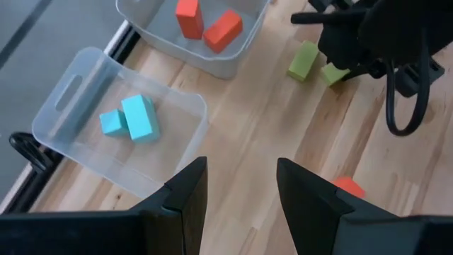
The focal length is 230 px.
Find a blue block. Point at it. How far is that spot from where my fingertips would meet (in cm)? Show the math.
Where the fingertips would meet: at (249, 169), depth: about 11.0 cm
Blue block: at (139, 110), depth: about 31.0 cm
Forward = object depth - fingertip depth = 31.0 - 11.0 = 20.0 cm
Right of the fingertips: about -13.1 cm
Down from the fingertips: about -4.6 cm
Distance = sqrt(forward^2 + right^2 + down^2) = sqrt(20.0^2 + (-13.1)^2 + (-4.6)^2) = 24.3 cm
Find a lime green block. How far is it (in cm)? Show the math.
Position in the image: (302, 62)
Opposite edges: (294, 78), (312, 42)
Size in pixels = sqrt((312 - 294)^2 + (78 - 42)^2) = 40 px
Actual size: about 6.6 cm
Distance = focal length * actual size / size in pixels = 230 * 6.6 / 40 = 38.0 cm
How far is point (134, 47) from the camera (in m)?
0.39
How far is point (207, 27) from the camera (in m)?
0.39
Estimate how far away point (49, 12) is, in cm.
140.4
